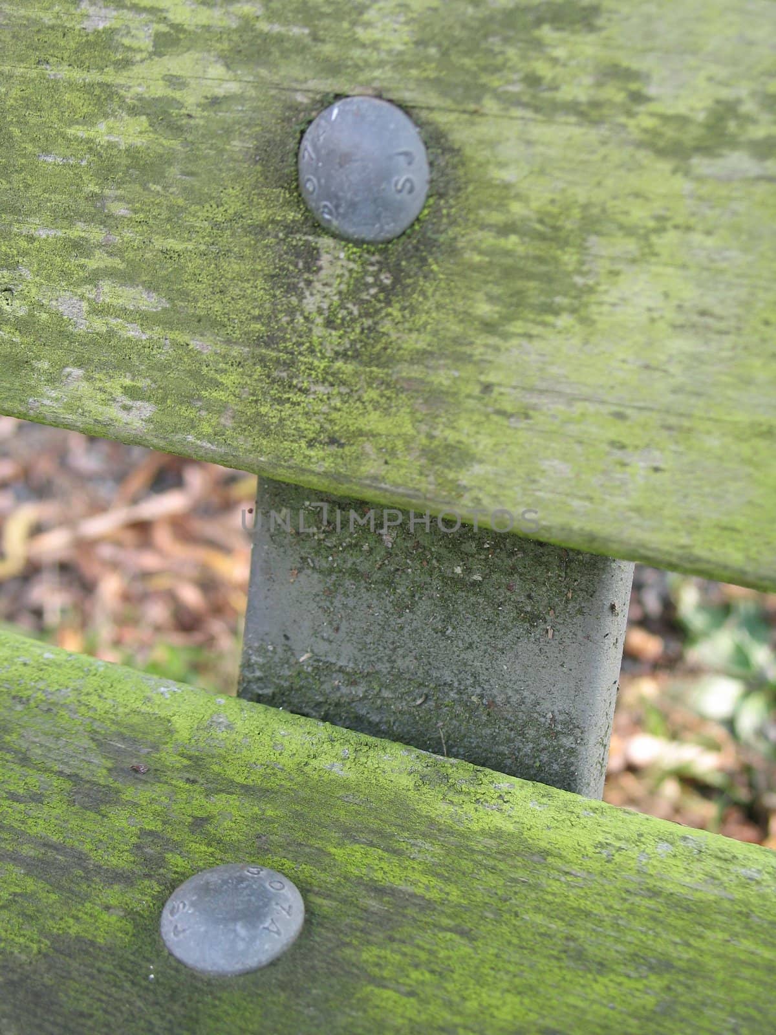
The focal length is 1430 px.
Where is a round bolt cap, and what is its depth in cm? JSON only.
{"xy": [363, 170], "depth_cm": 19.2}
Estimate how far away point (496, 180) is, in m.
0.19
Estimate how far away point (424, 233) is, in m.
0.20
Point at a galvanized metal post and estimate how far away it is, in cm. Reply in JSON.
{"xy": [434, 634], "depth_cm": 24.6}
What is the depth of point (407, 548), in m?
0.24
